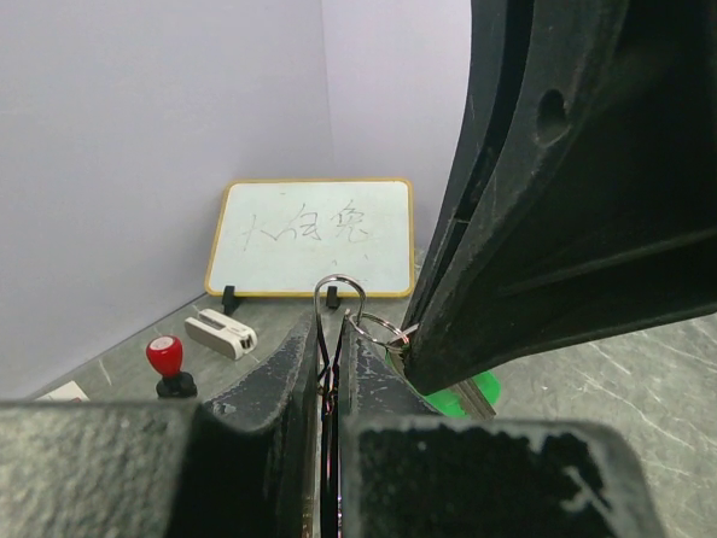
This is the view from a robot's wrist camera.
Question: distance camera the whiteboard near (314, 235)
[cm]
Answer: 70.9 centimeters

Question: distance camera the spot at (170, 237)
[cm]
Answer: 69.1 centimeters

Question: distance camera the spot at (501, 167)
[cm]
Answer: 9.8 centimeters

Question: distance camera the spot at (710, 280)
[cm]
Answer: 10.6 centimeters

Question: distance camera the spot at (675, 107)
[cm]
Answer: 8.4 centimeters

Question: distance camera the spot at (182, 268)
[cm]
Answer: 72.0 centimeters

